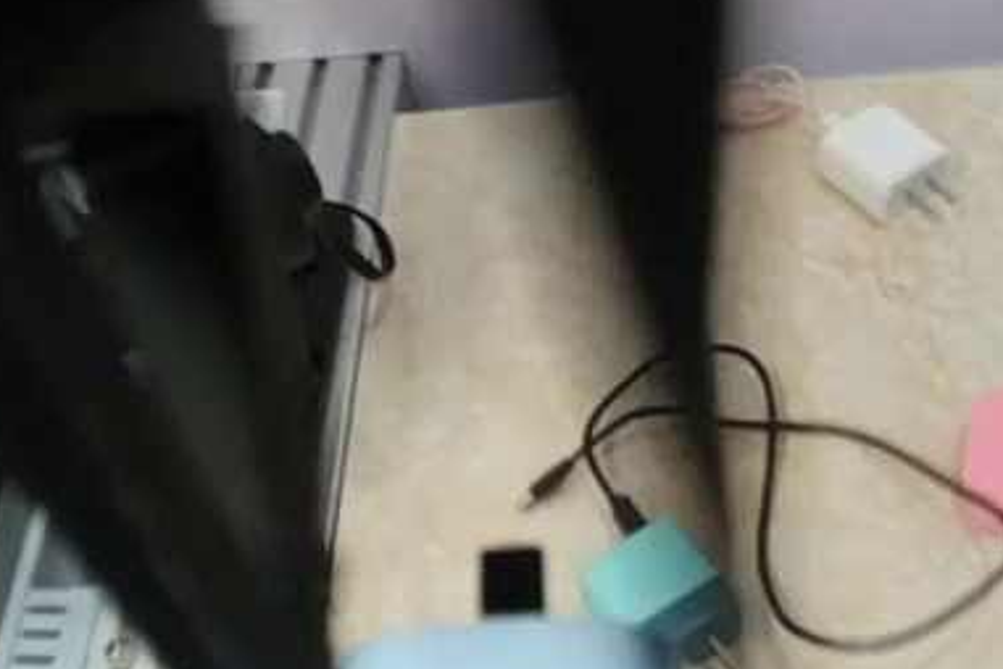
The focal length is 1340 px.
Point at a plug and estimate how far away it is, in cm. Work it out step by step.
Location: (885, 164)
Edge pixels: (838, 124), (933, 202)
Size in the image = sqrt((933 - 838)^2 + (202 - 124)^2) = 123 px
Physical size: about 5.5 cm
Distance = focal length * physical size / size in the image = 1340 * 5.5 / 123 = 59.9 cm
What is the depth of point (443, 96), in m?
0.735
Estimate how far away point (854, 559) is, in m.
0.463
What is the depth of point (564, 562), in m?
0.481
